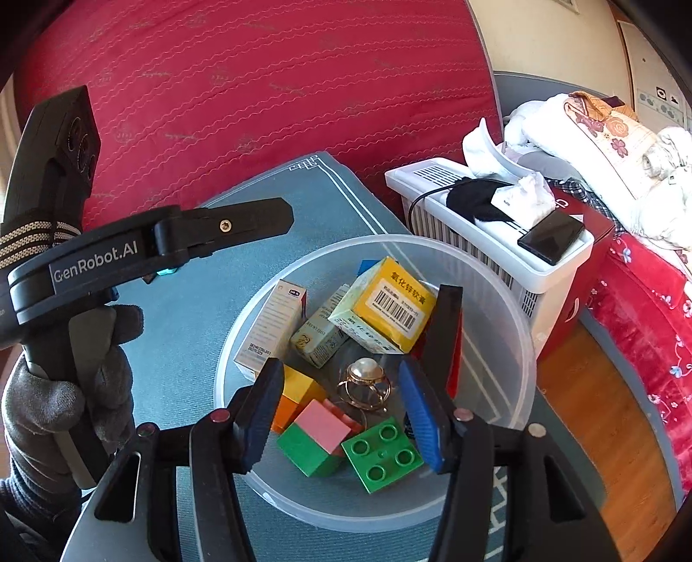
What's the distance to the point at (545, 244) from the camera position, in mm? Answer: approx. 328 mm
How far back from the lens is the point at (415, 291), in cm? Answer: approx. 16.2 cm
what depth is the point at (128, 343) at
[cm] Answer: approx. 30.3 cm
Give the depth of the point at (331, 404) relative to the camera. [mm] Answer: approx. 152 mm
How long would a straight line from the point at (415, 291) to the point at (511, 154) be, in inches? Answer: approx. 38.9 in
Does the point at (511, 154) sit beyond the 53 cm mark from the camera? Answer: yes
